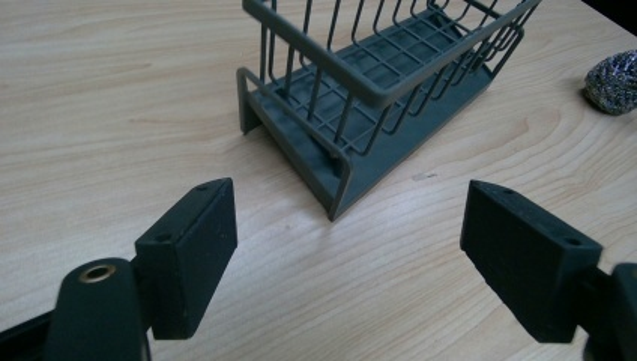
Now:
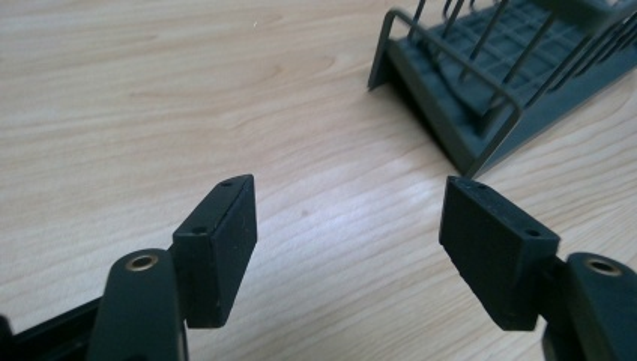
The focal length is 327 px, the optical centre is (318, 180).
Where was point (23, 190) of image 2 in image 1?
[39, 209]
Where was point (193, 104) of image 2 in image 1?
[187, 130]
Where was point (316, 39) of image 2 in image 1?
hidden
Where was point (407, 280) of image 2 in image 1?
[372, 282]
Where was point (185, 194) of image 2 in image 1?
hidden
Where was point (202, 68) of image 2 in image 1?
[194, 96]
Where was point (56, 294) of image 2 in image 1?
hidden
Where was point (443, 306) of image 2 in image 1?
[400, 302]
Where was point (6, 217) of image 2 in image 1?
[26, 234]
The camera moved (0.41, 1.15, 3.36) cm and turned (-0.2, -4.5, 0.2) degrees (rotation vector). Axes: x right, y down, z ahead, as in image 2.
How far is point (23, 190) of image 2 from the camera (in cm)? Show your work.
Same point in image 1: (39, 209)
Lens distortion: small
With the camera's turn undone = (39, 209) rotated by (0.2, 4.5, -0.2) degrees = (81, 207)
Disparity in x = 81 - 23 = 58 px
Pixels from centre = 81 - 318 = -237 px
Depth = (focal length * move right - pixels from centre * move ahead) / disparity = (327 * 0.41 - (-237) * 3.36) / 58 = (134.07 - (-796.32)) / 58 = 930.39 / 58 = 16.0 cm
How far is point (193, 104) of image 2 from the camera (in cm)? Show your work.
Same point in image 1: (187, 130)
Lens distortion: small
With the camera's turn undone = (187, 130) rotated by (0.2, 4.5, -0.2) degrees = (216, 131)
Disparity in y = 131 - 104 = 27 px
Pixels from centre = 131 - 180 = -49 px
Depth = (focal length * move down - pixels from centre * move ahead) / disparity = (327 * 1.15 - (-49) * 3.36) / 27 = (376.05 - (-164.64)) / 27 = 540.69 / 27 = 20.0 cm
